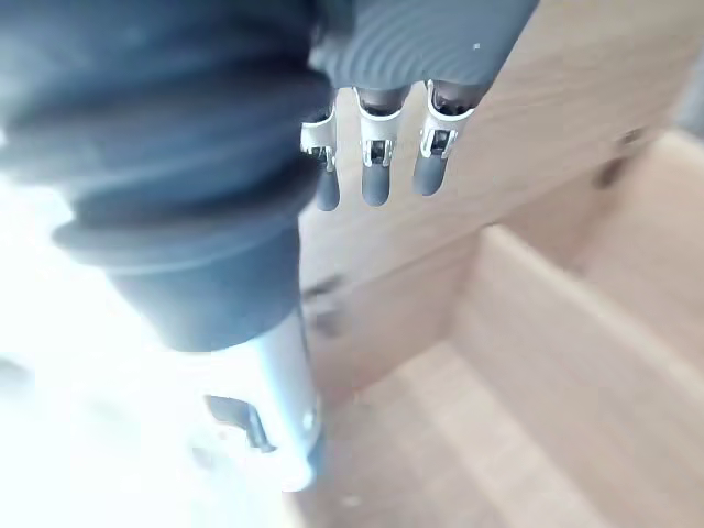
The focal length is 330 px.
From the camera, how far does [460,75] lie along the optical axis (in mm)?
88

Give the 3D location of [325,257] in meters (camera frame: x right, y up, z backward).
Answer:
(-0.020, 0.021, -0.356)

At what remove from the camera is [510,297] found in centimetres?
44.6

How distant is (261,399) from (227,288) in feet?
0.212

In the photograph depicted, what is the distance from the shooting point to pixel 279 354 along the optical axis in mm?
114

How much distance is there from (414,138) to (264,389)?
283mm

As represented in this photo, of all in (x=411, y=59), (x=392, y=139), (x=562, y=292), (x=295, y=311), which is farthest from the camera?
(x=562, y=292)

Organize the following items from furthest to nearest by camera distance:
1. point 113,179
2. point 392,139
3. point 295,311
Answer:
point 392,139 → point 295,311 → point 113,179

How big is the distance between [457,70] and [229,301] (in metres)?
0.083

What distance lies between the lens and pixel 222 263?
75 millimetres

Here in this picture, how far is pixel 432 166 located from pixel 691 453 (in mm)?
407

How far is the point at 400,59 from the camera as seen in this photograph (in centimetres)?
7.2

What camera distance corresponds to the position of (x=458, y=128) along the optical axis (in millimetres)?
142

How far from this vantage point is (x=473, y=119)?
342mm

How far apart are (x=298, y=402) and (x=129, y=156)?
120mm

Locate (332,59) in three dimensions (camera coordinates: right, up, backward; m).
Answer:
(-0.002, 0.044, -0.067)

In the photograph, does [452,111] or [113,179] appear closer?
[113,179]

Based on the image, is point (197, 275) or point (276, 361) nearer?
point (197, 275)

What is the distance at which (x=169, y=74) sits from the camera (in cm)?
4.4

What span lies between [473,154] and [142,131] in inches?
15.18

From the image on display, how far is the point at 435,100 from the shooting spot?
128 millimetres

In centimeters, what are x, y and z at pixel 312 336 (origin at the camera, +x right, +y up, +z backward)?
(-3.9, -7.5, -42.2)

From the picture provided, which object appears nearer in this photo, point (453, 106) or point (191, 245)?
point (191, 245)
